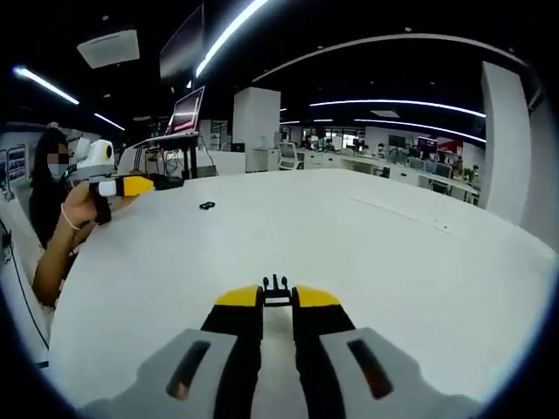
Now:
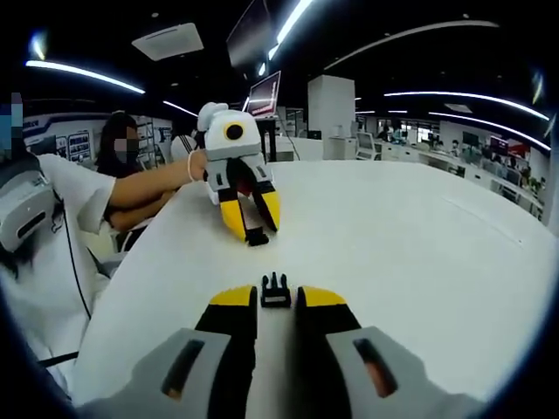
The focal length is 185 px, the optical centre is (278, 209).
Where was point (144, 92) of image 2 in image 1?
[78, 102]
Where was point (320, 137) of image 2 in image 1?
[243, 149]
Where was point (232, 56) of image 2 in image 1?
[163, 68]
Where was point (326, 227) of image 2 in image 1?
[232, 241]
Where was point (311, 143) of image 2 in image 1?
[234, 156]
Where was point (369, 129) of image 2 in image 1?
[293, 139]
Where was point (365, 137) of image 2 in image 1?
[288, 147]
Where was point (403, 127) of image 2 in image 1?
[328, 134]
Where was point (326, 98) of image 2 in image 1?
[251, 110]
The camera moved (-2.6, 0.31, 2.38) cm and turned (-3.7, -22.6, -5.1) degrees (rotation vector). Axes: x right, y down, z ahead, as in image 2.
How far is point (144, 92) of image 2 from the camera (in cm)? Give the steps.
Match in image 1: (78, 102)
Lens distortion: too large to triangulate
Depth: about 329.6 cm
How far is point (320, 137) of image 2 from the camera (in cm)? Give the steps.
Match in image 1: (243, 149)
Lens distortion: small
Without the rotation = (243, 149) rotated by (3.7, 22.6, 5.1) degrees = (323, 135)
Parallax in x = 323 - 320 = 3 px, too small to triangulate
Depth: about 471.9 cm
